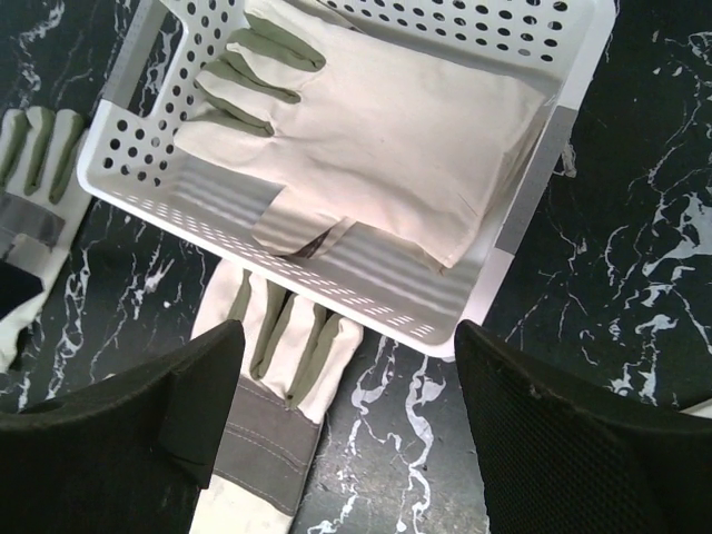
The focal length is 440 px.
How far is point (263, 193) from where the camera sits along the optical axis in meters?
0.35

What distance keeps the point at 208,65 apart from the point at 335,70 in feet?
0.36

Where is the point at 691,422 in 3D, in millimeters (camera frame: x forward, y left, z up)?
(63, -49, -22)

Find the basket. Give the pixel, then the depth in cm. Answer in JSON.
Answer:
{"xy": [512, 218], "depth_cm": 22.0}

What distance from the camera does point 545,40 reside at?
0.27m

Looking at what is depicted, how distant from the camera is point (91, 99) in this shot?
421 mm

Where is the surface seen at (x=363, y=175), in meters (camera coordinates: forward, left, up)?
(0.308, -0.004, 0.068)

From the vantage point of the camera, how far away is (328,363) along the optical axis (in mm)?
310

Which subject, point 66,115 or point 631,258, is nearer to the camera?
point 631,258

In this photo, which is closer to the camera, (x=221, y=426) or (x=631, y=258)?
(x=221, y=426)

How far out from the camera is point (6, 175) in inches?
17.00

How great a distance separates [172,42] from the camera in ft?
1.31

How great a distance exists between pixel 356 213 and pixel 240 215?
0.363 ft

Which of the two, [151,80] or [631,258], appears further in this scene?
[151,80]

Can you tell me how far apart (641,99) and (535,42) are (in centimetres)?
8.2

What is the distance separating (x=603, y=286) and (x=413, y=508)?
0.20 metres

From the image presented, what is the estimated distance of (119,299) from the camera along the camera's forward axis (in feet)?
1.28

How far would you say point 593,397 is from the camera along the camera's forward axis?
8.1 centimetres
